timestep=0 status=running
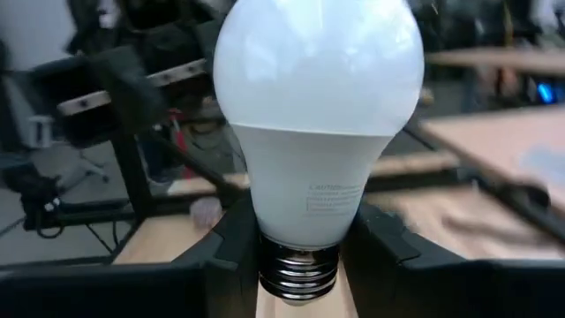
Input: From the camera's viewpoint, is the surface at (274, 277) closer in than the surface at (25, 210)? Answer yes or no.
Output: Yes.
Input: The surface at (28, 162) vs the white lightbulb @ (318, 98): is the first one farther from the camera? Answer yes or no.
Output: Yes.
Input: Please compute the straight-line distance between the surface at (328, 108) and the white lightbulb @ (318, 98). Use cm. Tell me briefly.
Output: About 0.3 cm, straight-line.
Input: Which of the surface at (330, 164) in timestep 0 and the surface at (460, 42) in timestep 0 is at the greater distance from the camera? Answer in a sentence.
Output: It's the surface at (460, 42) in timestep 0.
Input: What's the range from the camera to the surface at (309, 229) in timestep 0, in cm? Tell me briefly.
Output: Close to 8.2 cm.
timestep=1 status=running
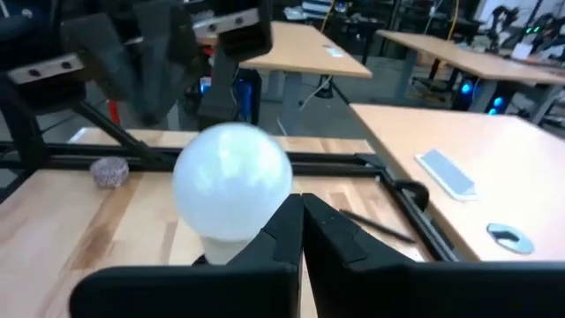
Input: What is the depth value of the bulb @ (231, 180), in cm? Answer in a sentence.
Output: Its depth is about 11.8 cm.
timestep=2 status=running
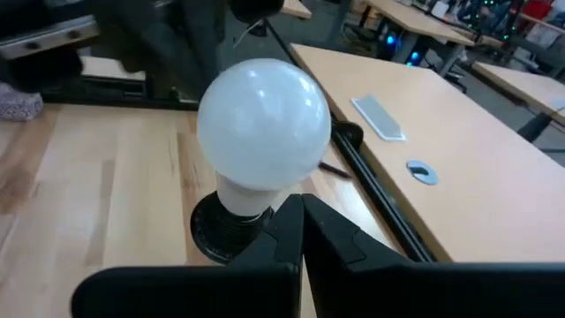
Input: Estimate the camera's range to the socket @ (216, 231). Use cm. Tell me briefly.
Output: Somewhere near 16.0 cm.
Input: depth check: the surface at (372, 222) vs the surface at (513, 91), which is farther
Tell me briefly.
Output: Probably the surface at (513, 91).
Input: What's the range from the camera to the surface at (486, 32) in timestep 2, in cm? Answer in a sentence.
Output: The depth is 280.9 cm.
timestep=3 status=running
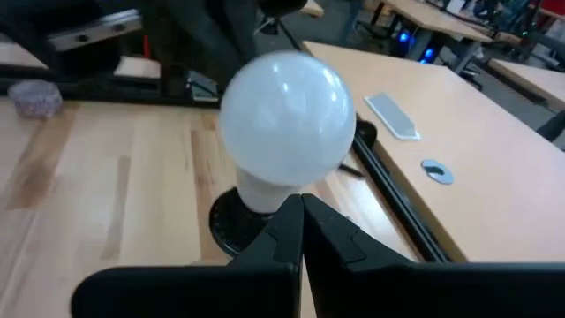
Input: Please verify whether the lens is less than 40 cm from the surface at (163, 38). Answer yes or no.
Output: Yes.
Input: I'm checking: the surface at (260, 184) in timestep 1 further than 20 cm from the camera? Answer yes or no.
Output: No.
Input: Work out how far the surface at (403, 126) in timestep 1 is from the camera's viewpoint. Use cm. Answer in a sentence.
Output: The surface at (403, 126) in timestep 1 sits about 92.0 cm away.
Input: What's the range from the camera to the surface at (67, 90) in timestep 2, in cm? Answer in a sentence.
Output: It's about 48.4 cm away.
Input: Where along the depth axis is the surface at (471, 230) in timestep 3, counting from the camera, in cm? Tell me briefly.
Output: About 51.2 cm from the camera.
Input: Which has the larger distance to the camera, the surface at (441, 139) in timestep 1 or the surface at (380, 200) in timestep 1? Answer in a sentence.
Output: The surface at (441, 139) in timestep 1 is more distant.
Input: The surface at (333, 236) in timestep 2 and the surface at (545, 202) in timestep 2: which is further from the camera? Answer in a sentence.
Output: It's the surface at (545, 202) in timestep 2.
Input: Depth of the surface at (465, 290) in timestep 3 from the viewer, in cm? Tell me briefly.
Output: Looks like 3.4 cm.
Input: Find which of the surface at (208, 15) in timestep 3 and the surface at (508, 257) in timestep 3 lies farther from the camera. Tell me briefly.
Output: Probably the surface at (508, 257) in timestep 3.
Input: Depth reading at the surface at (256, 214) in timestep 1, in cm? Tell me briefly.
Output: 12.3 cm or so.
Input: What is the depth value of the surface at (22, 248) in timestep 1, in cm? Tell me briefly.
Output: About 40.0 cm.
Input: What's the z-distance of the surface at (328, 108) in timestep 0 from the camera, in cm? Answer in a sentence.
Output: The camera is 6.6 cm from the surface at (328, 108) in timestep 0.
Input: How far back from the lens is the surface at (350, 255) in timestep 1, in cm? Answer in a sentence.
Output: The camera is 6.2 cm from the surface at (350, 255) in timestep 1.
